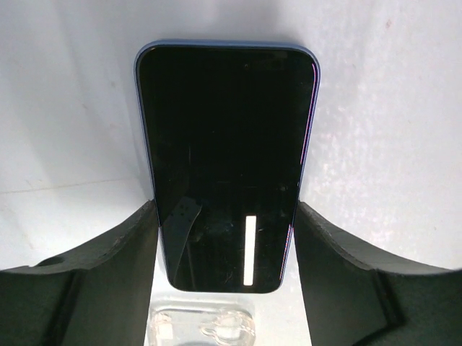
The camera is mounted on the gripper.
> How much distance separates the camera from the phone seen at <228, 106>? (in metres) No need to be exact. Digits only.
0.11
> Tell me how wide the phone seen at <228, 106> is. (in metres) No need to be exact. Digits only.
0.07
